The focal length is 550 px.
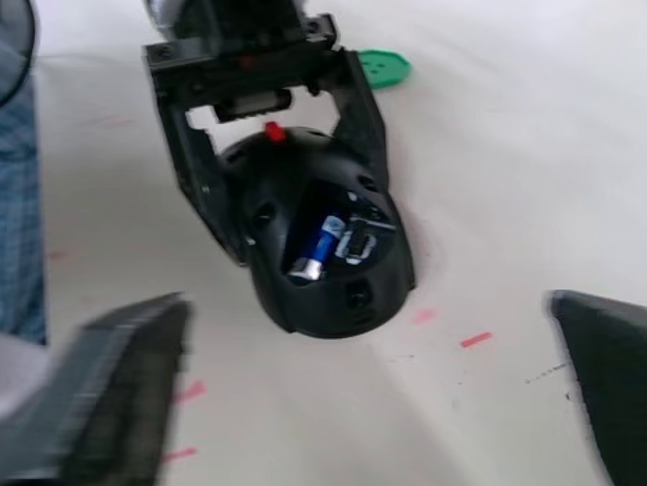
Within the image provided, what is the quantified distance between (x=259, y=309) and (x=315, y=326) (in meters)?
0.026

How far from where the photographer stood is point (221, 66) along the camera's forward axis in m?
0.211

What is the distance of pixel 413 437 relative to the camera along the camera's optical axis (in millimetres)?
157

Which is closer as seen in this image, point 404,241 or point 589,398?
point 589,398

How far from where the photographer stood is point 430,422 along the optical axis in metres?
0.160

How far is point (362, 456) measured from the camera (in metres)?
0.154

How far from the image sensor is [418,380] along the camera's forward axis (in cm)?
17.2

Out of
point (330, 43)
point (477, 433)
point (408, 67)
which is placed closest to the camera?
point (477, 433)

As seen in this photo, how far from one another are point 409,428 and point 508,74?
231 millimetres

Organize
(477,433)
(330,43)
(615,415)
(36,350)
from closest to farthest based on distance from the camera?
(615,415), (477,433), (330,43), (36,350)

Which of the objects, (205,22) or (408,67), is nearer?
(205,22)

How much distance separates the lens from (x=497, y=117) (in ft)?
0.920

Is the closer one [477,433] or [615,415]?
[615,415]

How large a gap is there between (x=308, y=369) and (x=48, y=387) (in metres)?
0.123

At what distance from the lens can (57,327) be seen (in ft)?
0.656

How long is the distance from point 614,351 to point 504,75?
0.267 meters

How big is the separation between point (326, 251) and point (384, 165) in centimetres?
5.7

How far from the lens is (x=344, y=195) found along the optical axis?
19.8 centimetres

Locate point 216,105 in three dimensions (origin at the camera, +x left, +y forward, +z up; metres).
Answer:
(0.046, 0.236, 0.059)

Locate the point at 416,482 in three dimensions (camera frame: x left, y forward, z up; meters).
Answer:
(-0.026, 0.146, -0.066)

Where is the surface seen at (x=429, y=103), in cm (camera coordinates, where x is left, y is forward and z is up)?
(-5.7, 29.7, 7.4)

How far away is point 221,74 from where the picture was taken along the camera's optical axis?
214 mm

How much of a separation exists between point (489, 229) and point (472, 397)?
0.080m
